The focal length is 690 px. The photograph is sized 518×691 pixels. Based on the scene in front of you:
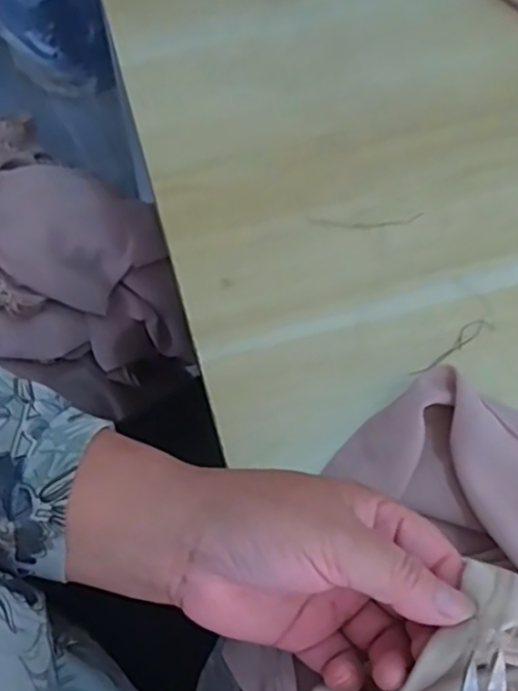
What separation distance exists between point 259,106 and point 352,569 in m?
0.311

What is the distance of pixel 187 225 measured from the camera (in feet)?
1.388

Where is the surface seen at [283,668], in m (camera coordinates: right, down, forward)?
(0.012, 0.149, 0.299)

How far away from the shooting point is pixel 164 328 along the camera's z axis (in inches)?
23.64

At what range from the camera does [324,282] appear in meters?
0.408

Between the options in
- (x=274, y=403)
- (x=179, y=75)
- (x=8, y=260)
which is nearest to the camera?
(x=274, y=403)

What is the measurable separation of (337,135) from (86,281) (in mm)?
228

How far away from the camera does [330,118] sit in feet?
1.489

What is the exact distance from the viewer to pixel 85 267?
1.820 feet

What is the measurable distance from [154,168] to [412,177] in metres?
0.156

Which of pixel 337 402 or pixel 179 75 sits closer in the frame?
pixel 337 402

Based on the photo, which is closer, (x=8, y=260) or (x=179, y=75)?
(x=179, y=75)

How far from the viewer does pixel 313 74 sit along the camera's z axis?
0.464 metres

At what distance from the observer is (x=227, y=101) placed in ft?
1.482

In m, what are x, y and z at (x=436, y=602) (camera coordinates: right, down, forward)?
(0.063, 0.092, 0.235)

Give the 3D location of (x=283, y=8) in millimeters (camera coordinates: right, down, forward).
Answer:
(15, -210, 487)

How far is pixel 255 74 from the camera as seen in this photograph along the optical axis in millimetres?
461

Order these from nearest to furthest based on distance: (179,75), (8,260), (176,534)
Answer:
(176,534)
(179,75)
(8,260)

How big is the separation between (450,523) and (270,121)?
26.3 cm

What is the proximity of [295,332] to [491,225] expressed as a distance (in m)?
0.134

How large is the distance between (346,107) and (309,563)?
1.029ft

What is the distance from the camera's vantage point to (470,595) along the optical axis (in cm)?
24.2
